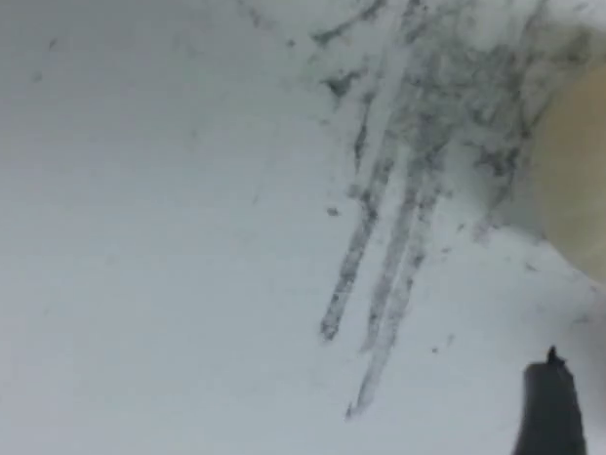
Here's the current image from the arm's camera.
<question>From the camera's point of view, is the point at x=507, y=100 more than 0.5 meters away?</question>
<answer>Nope</answer>
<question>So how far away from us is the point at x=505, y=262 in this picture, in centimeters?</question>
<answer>21.0</answer>
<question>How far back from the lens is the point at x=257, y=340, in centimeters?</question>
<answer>21.9</answer>
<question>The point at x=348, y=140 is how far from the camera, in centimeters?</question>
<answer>20.5</answer>
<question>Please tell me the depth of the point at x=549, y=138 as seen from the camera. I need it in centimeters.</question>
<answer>18.2</answer>
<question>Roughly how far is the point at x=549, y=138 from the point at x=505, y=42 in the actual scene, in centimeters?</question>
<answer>2.9</answer>
